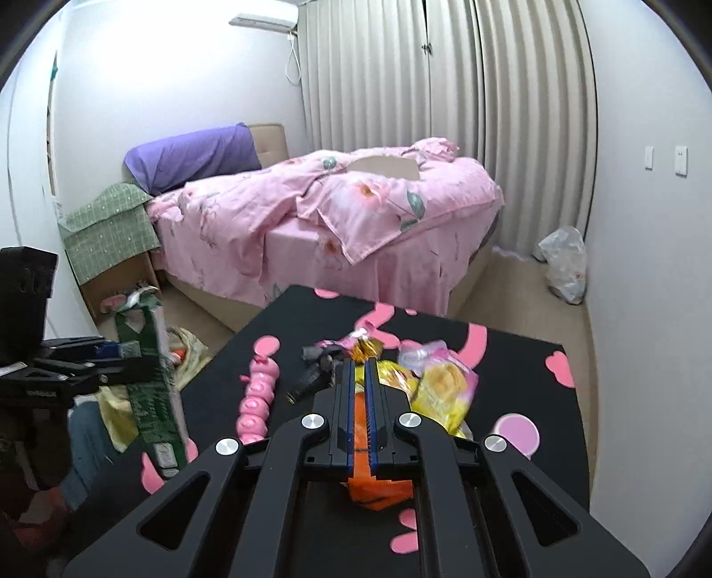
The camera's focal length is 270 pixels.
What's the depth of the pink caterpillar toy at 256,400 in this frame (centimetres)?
28.2 centimetres
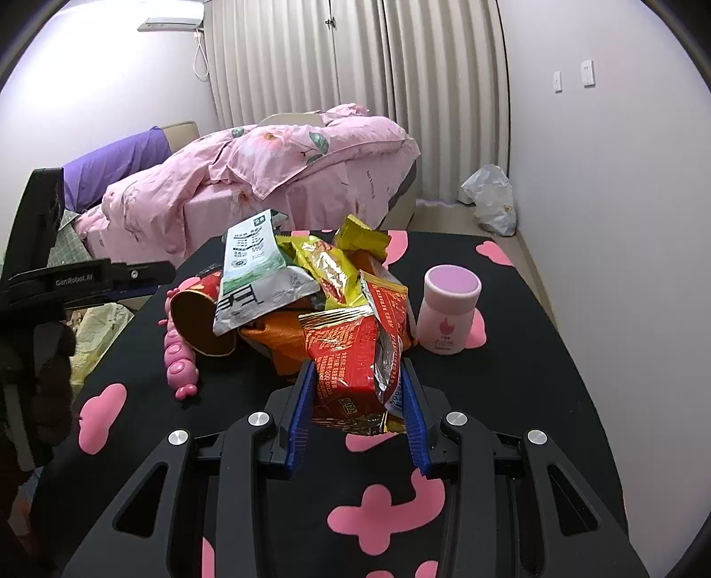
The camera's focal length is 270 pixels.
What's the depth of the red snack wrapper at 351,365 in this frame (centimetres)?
11.4 centimetres
